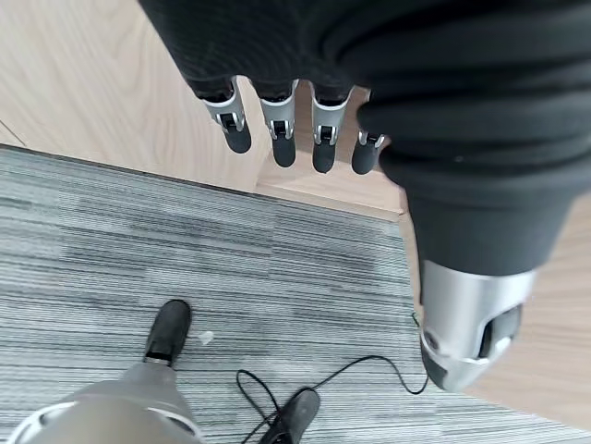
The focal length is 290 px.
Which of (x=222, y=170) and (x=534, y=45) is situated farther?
(x=222, y=170)

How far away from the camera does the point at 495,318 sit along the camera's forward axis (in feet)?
0.23

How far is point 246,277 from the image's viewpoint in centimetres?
67.4

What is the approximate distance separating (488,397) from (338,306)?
345mm

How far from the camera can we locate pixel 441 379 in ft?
0.29

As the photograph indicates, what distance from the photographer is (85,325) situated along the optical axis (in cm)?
55.4

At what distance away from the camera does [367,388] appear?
727 millimetres

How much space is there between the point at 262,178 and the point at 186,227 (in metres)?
0.20

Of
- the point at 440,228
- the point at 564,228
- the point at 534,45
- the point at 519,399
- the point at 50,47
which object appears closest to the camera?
the point at 534,45

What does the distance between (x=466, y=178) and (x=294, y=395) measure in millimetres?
708

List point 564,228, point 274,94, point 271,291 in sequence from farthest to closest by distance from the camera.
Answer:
point 271,291, point 564,228, point 274,94

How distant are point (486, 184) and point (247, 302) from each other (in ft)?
2.13

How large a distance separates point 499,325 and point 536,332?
20.49 inches

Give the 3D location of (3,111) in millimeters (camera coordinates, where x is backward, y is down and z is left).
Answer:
(-397, -176, 416)

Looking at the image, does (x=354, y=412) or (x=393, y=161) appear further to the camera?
(x=354, y=412)

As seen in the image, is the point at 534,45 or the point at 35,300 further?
the point at 35,300

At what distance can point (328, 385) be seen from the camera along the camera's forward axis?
0.70m

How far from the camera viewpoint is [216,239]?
0.67m

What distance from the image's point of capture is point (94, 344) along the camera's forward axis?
21.71 inches

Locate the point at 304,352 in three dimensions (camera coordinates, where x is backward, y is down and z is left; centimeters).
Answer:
(-68.4, 27.1, -0.6)

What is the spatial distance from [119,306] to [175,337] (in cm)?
13.2

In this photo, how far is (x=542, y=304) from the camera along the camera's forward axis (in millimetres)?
448

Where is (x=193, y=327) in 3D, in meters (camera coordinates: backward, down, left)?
(-0.615, 0.191, 0.230)
